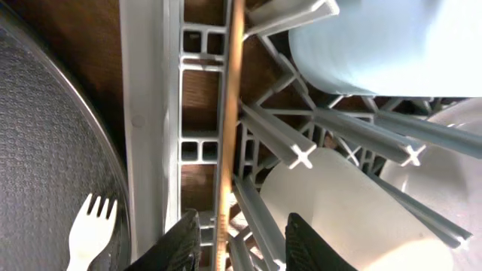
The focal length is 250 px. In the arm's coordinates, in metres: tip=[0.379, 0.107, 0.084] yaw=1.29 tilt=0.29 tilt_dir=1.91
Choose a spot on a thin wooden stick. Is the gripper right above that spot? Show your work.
Thin wooden stick: at (225, 129)
Spot straight below the gripper: (213, 158)
Gap right in the image ≈ 0.007 m
Gap up in the image ≈ 0.022 m
Image right, in the arm's axes = (cos(yaw), sin(yaw)) = (cos(1.29), sin(1.29)) = (0.277, 0.961)
Image up, in the arm's axes = (-sin(yaw), cos(yaw)) = (-0.961, 0.277)
Move = gap right * image right + gap up * image up = 0.007 * (0.277, 0.961) + 0.022 * (-0.961, 0.277) = (-0.019, 0.013) m
Target = tip + move = (0.379, 0.107) + (-0.019, 0.013) = (0.360, 0.120) m
Distance to move = sqrt((-0.019)^2 + 0.013^2) = 0.023 m
Lined up (within 0.02 m)? 0.023 >= 0.02, so no
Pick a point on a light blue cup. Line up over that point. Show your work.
Light blue cup: at (376, 38)
Spot straight below the gripper: (213, 158)
Gap right in the image ≈ 0.052 m
Gap up in the image ≈ 0.070 m
Image right, in the arm's axes = (cos(yaw), sin(yaw)) = (cos(1.29), sin(1.29)) = (0.277, 0.961)
Image up, in the arm's axes = (-sin(yaw), cos(yaw)) = (-0.961, 0.277)
Move = gap right * image right + gap up * image up = 0.052 * (0.277, 0.961) + 0.070 * (-0.961, 0.277) = (-0.053, 0.069) m
Target = tip + move = (0.379, 0.107) + (-0.053, 0.069) = (0.326, 0.176) m
Distance to move = sqrt((-0.053)^2 + 0.069^2) = 0.087 m
Lined up before the move (within 0.02 m)? 0.087 >= 0.02, so no
